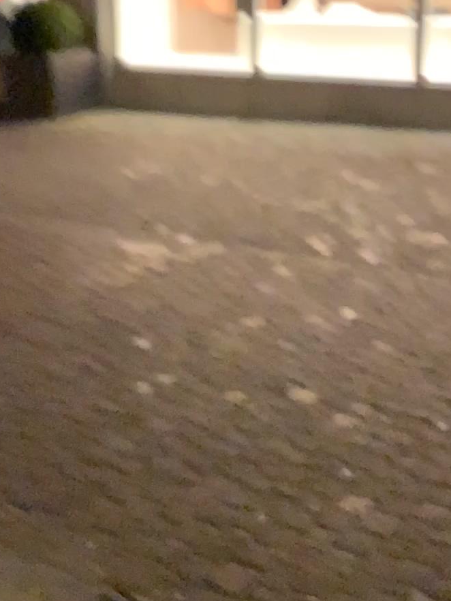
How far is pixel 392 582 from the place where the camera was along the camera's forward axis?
256 cm

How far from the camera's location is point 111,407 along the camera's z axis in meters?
3.53

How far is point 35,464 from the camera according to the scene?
318cm

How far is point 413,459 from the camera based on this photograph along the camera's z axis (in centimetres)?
312

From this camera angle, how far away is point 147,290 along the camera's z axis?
4645 mm

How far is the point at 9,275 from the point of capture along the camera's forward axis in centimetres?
490

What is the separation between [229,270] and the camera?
16.0 feet

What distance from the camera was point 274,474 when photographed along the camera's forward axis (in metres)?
3.07

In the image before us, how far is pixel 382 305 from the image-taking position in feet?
14.4
